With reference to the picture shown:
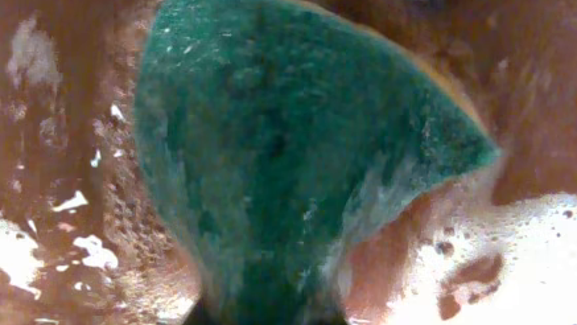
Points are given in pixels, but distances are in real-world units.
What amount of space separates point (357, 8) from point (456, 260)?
0.07 meters

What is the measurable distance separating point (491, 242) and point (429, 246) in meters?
0.01

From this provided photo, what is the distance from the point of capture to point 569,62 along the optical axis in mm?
96

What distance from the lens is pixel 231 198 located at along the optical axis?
7.8 cm

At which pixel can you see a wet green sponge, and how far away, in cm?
(288, 130), 7.7 cm

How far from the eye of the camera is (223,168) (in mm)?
79

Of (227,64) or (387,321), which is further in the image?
(387,321)

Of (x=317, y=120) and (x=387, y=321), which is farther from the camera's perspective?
(x=387, y=321)

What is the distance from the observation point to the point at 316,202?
0.08m

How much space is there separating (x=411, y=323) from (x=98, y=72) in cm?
9.6

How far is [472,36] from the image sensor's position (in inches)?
3.67

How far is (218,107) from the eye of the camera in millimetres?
79

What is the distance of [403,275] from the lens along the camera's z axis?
109 millimetres

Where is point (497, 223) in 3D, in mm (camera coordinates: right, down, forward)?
(50, 15, 106)

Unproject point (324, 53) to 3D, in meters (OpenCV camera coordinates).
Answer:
(0.006, -0.020, 0.079)

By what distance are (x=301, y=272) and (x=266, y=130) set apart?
26 mm

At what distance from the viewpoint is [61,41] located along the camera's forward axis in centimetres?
8.6
